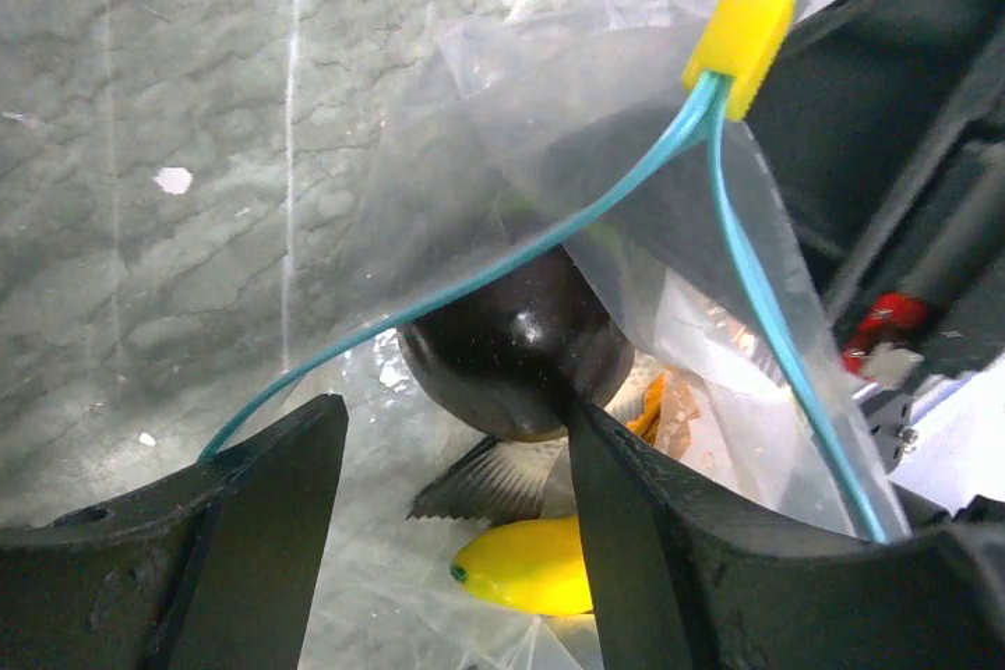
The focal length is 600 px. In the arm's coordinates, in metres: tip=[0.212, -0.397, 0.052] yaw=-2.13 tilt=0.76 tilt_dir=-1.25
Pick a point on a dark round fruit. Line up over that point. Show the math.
Dark round fruit: pixel (522, 348)
Where the gripper would land: (447, 404)
Gap right in the picture ≈ 0.011 m
Gap up in the picture ≈ 0.018 m
Picture right, in the arm's axes = (cos(yaw), sin(yaw)) = (cos(-2.13), sin(-2.13)) = (-0.531, -0.848)
Picture up, in the arm's axes = (-sin(yaw), cos(yaw)) = (0.848, -0.531)
Move = gap right × picture right + gap up × picture up = 0.011 × (-0.531, -0.848) + 0.018 × (0.848, -0.531) = (0.009, -0.019) m
New position = tip + move = (0.212, -0.397) + (0.009, -0.019) = (0.221, -0.416) m
Length of the move = √(0.009² + (-0.019)²) = 0.021 m
Already lined up (within 0.02 m)? 0.021 ≥ 0.02, so no
